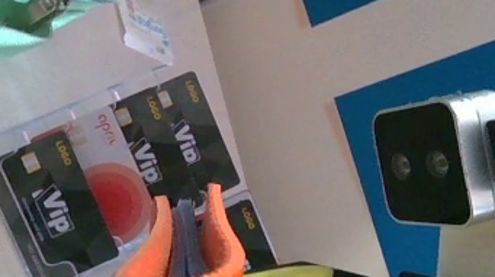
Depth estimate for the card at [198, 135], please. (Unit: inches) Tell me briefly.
Close to 15.3 in.
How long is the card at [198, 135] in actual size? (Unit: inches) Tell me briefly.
Estimated 3.0 in.
